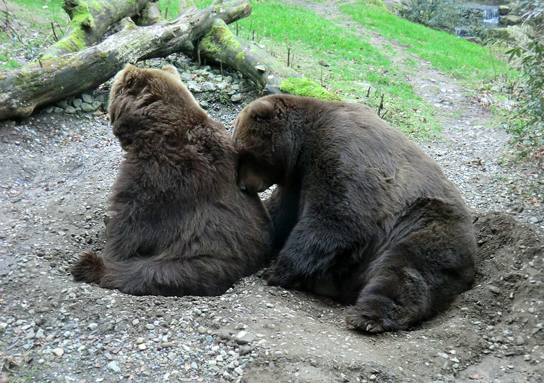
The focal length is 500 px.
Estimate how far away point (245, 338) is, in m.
3.990
